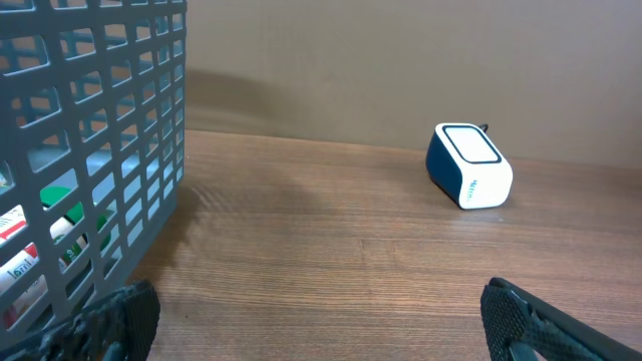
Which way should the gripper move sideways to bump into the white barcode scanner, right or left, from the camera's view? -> right
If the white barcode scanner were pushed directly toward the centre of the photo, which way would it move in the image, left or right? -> left
